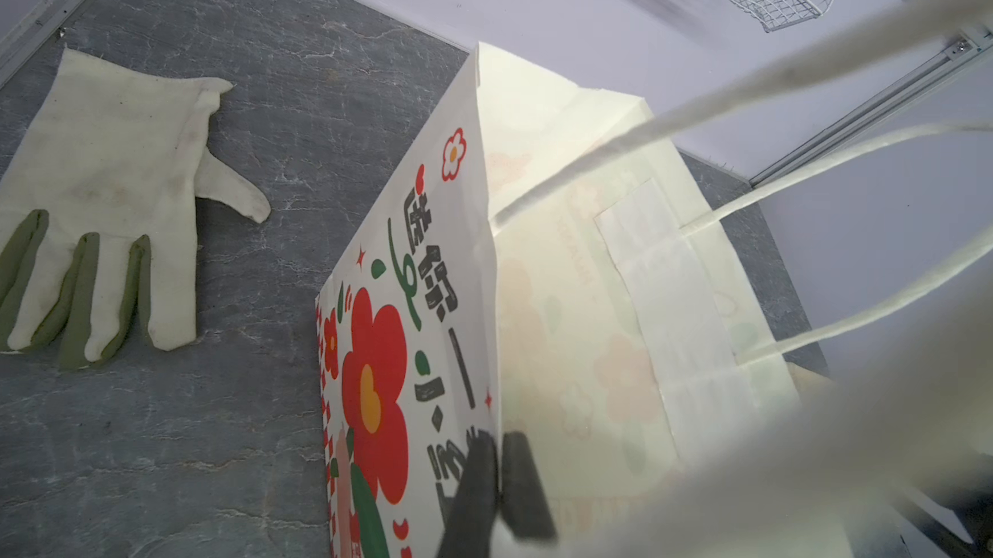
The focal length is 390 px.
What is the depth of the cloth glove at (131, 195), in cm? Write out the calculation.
True span ≈ 24.3 cm
Edges: (47, 344), (198, 78)
Span in pixels = √((198 - 47)² + (344 - 78)²) = 306 px
Depth = focal length × true span / span in pixels = 390 × 24.3 / 306 = 31.0 cm
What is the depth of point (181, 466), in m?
0.258
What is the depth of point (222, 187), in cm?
33.5
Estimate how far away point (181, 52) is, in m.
0.397
